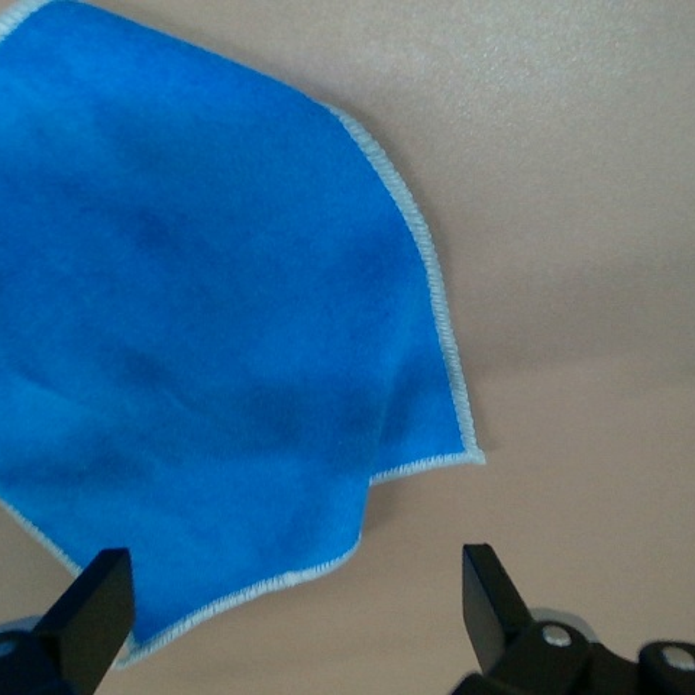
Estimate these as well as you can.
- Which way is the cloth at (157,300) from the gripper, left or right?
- left
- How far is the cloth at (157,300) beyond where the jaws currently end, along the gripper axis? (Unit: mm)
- ~69 millimeters
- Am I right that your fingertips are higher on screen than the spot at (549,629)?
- yes
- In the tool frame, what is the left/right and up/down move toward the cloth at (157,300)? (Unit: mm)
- 60 millimeters left, 72 millimeters up
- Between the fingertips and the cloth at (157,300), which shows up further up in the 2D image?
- the cloth at (157,300)
